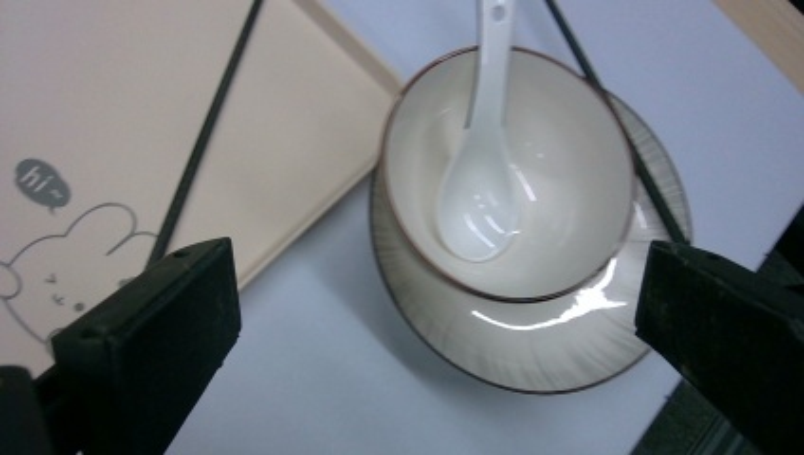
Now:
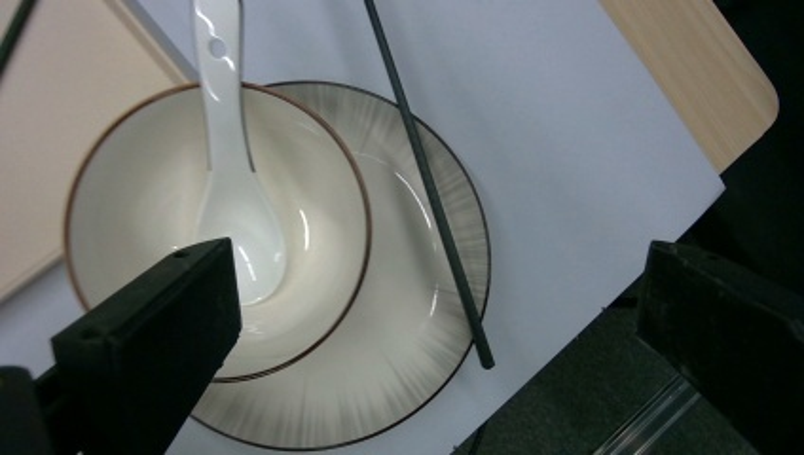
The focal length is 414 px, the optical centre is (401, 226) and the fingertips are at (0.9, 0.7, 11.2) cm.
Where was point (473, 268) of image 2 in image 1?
[674, 212]
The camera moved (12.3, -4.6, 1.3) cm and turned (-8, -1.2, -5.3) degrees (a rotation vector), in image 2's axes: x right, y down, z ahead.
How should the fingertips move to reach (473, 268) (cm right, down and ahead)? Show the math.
Match in image 1: (674, 212)
Lens distortion: small
With the camera's turn undone = (674, 212) rotated by (8, 1.2, 5.3) degrees = (692, 179)
Disparity in x = 692 - 473 = 219 px
Pixels from centre = 692 - 401 = 291 px
Depth = (focal length * move right - pixels from centre * move ahead) / disparity = (414 * 12.3 - 291 * 1.3) / 219 = (5092.2 - 378.3) / 219 = 4713.9 / 219 = 21.5 cm
Right of the camera = (x - centre x) * depth / focal length = (473 - 401) * 21.5 / 414 = 3.7 cm
Down from the camera = (y - centre y) * depth / focal length = (268 - 226) * 21.5 / 414 = 2.2 cm
From the fingertips = (right, down, depth) - fingertips = (3.7, 2.2, 21.5) - (0.9, 0.7, 11.2) = (2.8, 1.5, 10.3) cm
Between the fingers? no
